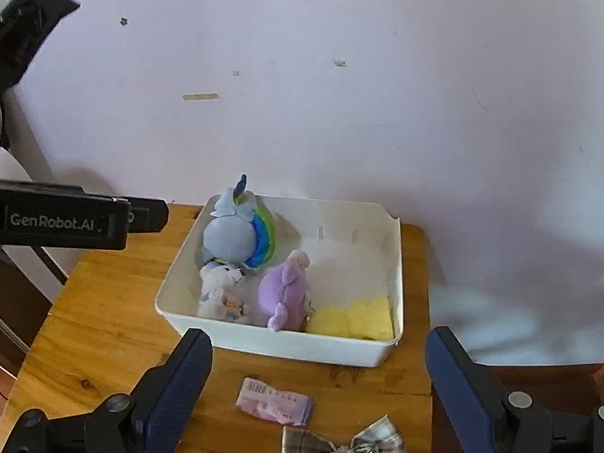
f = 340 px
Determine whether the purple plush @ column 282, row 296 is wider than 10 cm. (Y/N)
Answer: N.
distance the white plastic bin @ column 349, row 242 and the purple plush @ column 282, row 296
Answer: 22.2 cm.
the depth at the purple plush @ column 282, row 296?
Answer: 39.1 cm.
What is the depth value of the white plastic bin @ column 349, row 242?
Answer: 58.2 cm.
